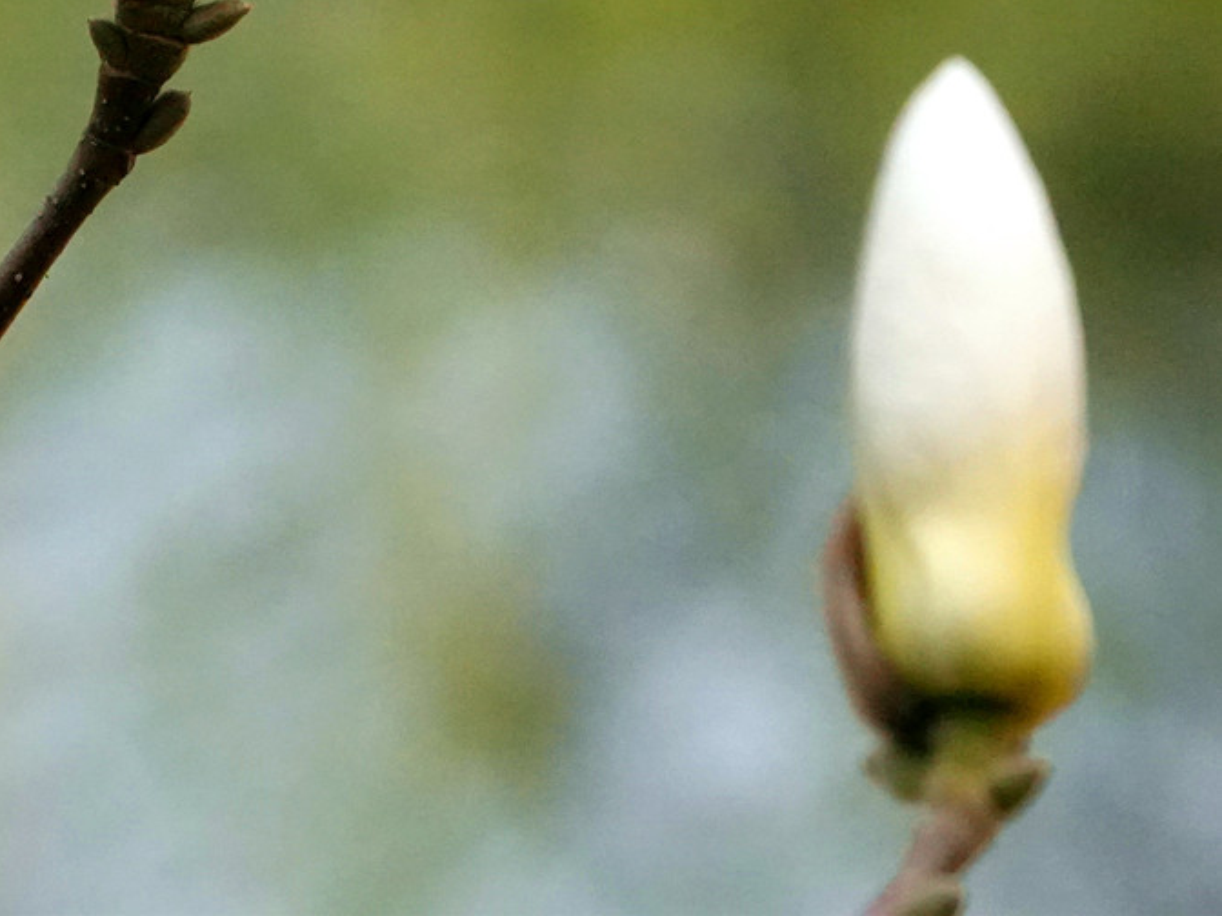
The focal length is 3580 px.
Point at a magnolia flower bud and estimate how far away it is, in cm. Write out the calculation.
Position in the image: (966, 413)
Edge pixels: (950, 64), (993, 713)
Span in the image = sqrt((993 - 950)^2 + (713 - 64)^2) = 650 px
True span: about 5.5 cm
Depth = focal length * true span / span in the image = 3580 * 5.5 / 650 = 30.3 cm
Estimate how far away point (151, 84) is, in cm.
32.4
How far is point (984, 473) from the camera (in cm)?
30.2
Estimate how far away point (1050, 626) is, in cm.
30.3
